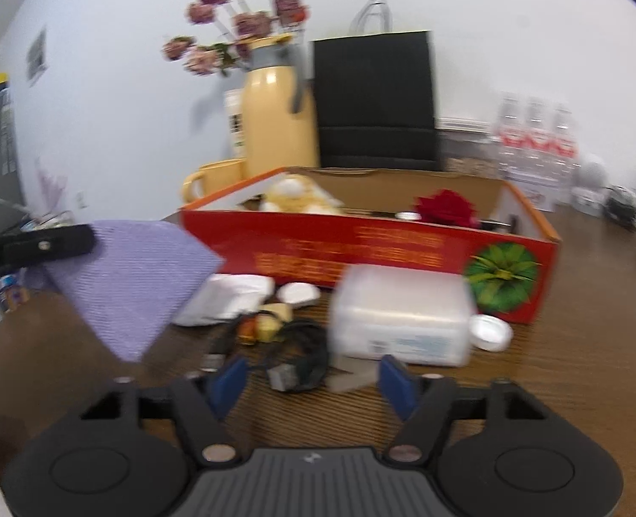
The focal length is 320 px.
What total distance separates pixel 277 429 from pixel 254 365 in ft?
0.161

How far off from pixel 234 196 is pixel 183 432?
330 mm

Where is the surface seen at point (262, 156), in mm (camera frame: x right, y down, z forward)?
(-96, -181, 536)

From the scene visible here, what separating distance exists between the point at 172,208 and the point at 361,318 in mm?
1044

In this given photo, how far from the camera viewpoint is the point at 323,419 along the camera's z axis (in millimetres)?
152

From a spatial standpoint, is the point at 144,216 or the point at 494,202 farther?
the point at 144,216

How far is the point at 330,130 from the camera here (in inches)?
24.48

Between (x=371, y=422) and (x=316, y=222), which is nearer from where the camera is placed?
(x=371, y=422)

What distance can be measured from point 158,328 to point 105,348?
0.279ft

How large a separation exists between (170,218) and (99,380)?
0.419 metres

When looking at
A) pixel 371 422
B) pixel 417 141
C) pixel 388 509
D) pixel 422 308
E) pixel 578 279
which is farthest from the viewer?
pixel 417 141

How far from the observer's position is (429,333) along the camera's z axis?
0.538ft

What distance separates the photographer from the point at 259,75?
1.602ft

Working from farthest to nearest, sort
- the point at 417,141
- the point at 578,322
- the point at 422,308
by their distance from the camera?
1. the point at 417,141
2. the point at 578,322
3. the point at 422,308

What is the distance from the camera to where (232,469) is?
0.047 metres

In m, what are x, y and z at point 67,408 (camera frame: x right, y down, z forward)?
(-0.175, 0.099, 0.150)

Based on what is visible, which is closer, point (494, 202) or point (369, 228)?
point (369, 228)

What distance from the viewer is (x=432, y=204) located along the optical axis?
0.258 meters

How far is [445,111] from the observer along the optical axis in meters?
0.605

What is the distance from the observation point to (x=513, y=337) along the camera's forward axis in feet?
0.634

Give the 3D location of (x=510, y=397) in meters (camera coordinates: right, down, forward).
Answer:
(0.056, 0.039, 0.072)

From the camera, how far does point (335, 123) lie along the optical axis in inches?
24.14

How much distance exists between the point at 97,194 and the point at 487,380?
157.9 cm
